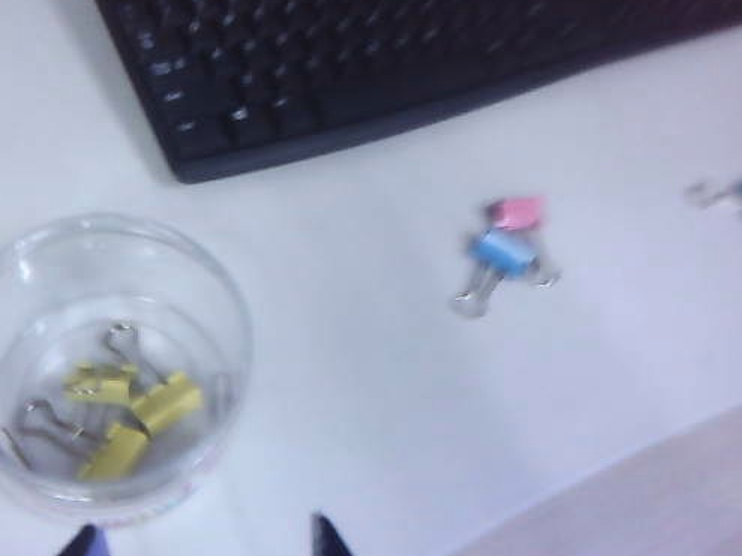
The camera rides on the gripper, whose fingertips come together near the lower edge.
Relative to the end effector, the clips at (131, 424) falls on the left.
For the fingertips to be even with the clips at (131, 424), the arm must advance 14 cm.
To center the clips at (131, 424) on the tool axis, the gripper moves 5 cm left and 11 cm down.
